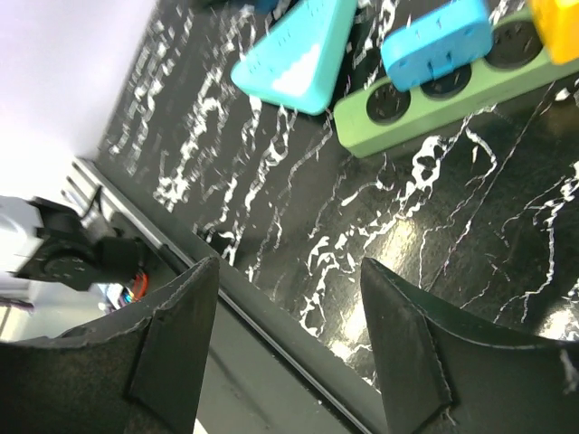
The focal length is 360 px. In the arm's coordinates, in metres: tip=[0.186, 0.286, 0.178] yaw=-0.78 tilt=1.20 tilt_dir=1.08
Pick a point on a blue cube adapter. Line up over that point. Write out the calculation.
Blue cube adapter: at (450, 36)
Going straight down, the gripper lands at: (413, 284)
Gap right in the image ≈ 0.062 m
Gap up in the image ≈ 0.139 m
Image right, in the arm's axes = (cos(yaw), sin(yaw)) = (cos(-0.78), sin(-0.78)) = (0.711, -0.703)
Image up, in the arm's axes = (-sin(yaw), cos(yaw)) = (0.703, 0.711)
Move = gap right · image right + gap up · image up = 0.062 · (0.711, -0.703) + 0.139 · (0.703, 0.711) = (0.142, 0.055) m
Goal = tip + move = (0.186, 0.286) + (0.142, 0.055) = (0.328, 0.341) m
Length of the move = √(0.142² + 0.055²) = 0.152 m
Lined up before moving (within 0.02 m)? 0.152 ≥ 0.02, so no
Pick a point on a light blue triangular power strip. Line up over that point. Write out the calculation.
Light blue triangular power strip: at (290, 70)
Going straight down, the gripper lands at: (413, 284)
Gap right in the image ≈ -0.081 m
Gap up in the image ≈ 0.198 m
Image right, in the arm's axes = (cos(yaw), sin(yaw)) = (cos(-0.78), sin(-0.78)) = (0.711, -0.703)
Image up, in the arm's axes = (-sin(yaw), cos(yaw)) = (0.703, 0.711)
Move = gap right · image right + gap up · image up = -0.081 · (0.711, -0.703) + 0.198 · (0.703, 0.711) = (0.082, 0.198) m
Goal = tip + move = (0.186, 0.286) + (0.082, 0.198) = (0.268, 0.484) m
Length of the move = √(0.082² + 0.198²) = 0.214 m
Lined up before moving (within 0.02 m)? 0.214 ≥ 0.02, so no
